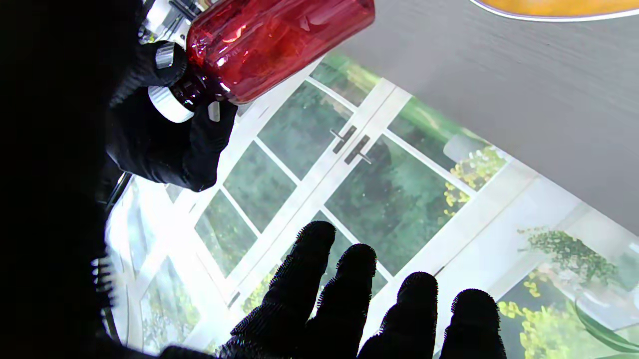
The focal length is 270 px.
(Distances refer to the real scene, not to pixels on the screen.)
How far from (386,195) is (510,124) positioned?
0.237m

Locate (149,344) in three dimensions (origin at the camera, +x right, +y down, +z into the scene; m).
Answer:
(-0.537, 0.504, 0.888)

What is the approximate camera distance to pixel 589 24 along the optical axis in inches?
6.92

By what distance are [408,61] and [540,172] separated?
0.851 ft

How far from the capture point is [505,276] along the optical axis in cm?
41.1

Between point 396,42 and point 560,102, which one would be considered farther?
point 396,42

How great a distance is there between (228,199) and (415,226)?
522 mm

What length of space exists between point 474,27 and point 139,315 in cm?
117.9

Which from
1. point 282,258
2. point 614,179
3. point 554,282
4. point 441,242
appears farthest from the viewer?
point 282,258

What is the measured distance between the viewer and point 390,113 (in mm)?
569

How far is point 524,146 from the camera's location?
375 millimetres

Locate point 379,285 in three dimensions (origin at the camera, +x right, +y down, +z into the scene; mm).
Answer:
(126, 178, 512)

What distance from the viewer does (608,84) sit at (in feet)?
0.662

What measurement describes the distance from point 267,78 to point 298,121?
0.555 meters

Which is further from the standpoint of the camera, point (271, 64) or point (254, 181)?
point (254, 181)

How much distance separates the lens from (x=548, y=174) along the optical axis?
1.288 ft

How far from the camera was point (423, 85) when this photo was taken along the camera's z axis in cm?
46.7

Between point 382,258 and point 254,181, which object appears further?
point 254,181

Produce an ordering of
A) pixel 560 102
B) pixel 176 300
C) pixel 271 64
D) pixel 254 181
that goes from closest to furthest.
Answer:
pixel 271 64 → pixel 560 102 → pixel 254 181 → pixel 176 300

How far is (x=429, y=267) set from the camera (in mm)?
471

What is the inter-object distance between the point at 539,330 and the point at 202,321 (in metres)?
0.757

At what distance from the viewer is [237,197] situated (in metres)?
0.774

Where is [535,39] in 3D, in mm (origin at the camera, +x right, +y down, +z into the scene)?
(181, -123, 219)
